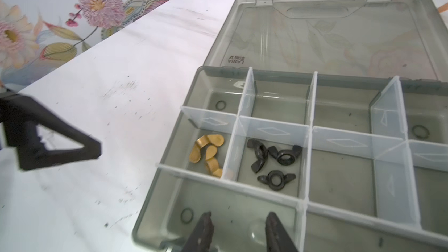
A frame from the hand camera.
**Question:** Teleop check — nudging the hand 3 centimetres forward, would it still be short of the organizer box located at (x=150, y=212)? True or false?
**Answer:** True.

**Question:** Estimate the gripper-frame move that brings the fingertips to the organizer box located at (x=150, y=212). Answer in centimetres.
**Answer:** Go 8.5 centimetres left, 7.4 centimetres down and 6.3 centimetres forward.

